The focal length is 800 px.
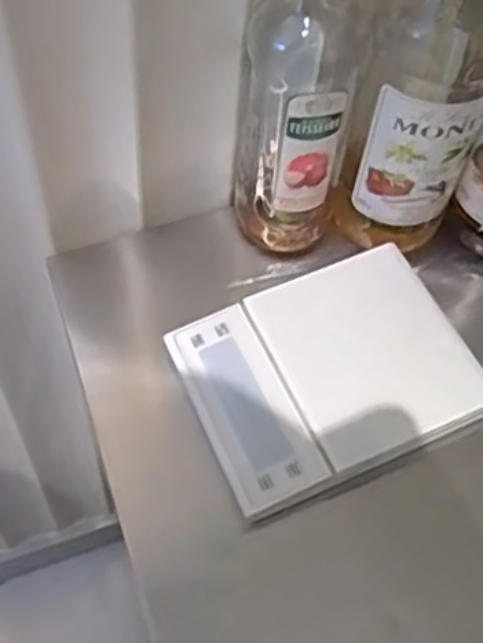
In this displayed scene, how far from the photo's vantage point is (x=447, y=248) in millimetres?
632

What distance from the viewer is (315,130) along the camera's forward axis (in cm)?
48.8

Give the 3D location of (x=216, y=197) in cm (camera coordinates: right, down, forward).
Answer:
(-1.9, -9.8, 62.4)

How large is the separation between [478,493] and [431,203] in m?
0.50

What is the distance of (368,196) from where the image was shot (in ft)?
1.85

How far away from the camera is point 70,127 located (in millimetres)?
534

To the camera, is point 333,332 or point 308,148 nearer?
point 308,148

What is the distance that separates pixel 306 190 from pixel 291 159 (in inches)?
1.61

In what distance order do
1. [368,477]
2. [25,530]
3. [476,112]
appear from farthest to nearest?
[25,530]
[368,477]
[476,112]

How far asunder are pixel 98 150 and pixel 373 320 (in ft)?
0.74

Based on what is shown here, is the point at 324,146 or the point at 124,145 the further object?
the point at 124,145

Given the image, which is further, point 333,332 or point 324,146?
point 333,332

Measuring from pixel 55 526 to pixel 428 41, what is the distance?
0.93 meters

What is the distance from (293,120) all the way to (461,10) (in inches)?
4.50

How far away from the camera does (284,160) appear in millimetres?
513

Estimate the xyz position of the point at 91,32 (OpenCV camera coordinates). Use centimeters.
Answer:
(-9.4, -18.1, 47.7)

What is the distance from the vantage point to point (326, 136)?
0.50 metres

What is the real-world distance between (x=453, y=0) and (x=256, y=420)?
27.6cm

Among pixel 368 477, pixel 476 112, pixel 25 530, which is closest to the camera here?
pixel 476 112

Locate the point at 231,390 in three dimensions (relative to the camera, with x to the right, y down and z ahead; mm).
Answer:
(-7, 42, 523)

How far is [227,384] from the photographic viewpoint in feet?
1.72

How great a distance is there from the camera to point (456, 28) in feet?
1.50

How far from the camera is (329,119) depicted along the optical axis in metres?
0.48
